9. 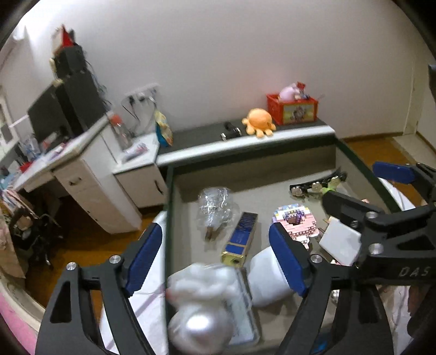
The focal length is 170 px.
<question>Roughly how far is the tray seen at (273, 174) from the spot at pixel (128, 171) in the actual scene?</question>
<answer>88.1 cm</answer>
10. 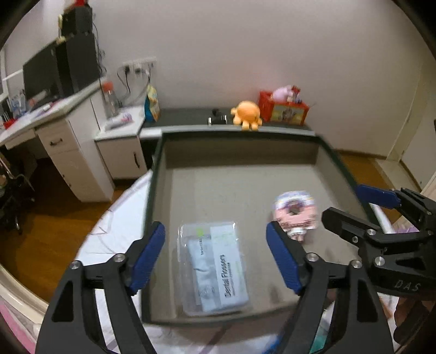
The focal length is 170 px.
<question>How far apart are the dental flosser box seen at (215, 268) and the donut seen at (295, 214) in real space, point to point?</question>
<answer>11.3 cm</answer>
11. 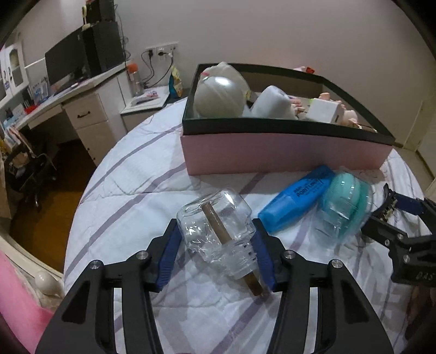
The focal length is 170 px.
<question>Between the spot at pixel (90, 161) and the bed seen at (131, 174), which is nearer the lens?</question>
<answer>the bed seen at (131, 174)</answer>
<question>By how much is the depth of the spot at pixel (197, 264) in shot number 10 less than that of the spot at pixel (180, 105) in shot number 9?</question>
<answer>92.9 cm</answer>
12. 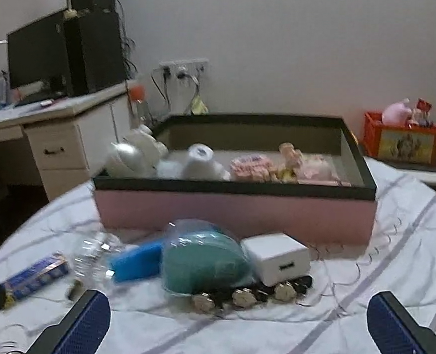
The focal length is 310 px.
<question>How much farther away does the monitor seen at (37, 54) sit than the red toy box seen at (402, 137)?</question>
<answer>27.5 cm</answer>
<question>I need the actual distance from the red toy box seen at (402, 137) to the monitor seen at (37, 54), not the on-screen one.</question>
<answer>181.1 cm</answer>
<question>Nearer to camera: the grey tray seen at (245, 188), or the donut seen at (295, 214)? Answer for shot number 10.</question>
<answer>the donut</answer>
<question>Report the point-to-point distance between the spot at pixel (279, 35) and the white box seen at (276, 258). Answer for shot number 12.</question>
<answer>126.4 cm</answer>
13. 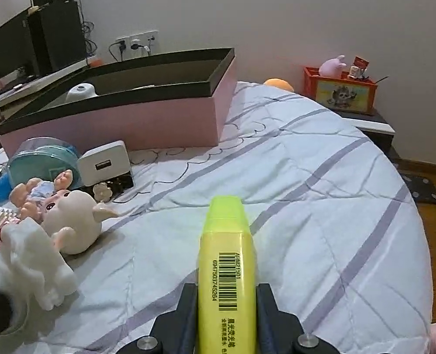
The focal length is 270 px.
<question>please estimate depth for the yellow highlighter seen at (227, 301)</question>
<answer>9.7 cm</answer>
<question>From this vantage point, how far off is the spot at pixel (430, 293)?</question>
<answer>10.1 cm</answer>
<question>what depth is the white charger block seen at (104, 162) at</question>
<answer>19.1 cm</answer>
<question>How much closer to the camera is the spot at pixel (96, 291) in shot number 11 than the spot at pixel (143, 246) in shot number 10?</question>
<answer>4.0 cm</answer>
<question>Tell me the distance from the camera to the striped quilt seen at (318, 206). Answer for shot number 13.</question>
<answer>15.8 cm</answer>
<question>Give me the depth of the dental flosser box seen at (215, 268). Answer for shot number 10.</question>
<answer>13.2 cm</answer>
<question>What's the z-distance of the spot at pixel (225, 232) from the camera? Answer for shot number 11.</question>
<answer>10.5 cm</answer>
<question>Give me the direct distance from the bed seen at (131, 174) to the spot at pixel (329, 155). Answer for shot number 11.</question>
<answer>20.8 cm</answer>
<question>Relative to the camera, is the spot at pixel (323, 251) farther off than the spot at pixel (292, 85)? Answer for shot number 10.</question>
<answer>no</answer>
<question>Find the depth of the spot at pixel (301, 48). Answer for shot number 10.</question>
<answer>81.2 cm</answer>
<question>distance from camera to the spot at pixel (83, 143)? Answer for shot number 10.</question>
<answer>69.6 cm</answer>
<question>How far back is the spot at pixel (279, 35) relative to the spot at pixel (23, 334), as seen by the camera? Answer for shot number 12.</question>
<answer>106.6 cm</answer>
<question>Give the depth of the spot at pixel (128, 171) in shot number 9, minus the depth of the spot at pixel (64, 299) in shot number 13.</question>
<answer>78.1 cm</answer>
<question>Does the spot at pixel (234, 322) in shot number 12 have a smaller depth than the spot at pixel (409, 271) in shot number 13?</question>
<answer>no</answer>
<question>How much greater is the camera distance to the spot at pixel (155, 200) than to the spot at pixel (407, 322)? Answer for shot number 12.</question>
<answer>21.7 cm</answer>
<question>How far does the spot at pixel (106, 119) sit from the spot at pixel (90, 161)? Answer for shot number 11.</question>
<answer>76.6 cm</answer>
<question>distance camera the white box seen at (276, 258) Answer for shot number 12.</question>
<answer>21.3 cm</answer>
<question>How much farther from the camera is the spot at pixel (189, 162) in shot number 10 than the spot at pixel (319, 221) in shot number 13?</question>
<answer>11.0 cm</answer>
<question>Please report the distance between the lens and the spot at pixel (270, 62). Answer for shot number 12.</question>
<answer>131.3 cm</answer>
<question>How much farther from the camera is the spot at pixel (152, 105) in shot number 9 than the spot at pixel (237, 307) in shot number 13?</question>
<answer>91.4 cm</answer>
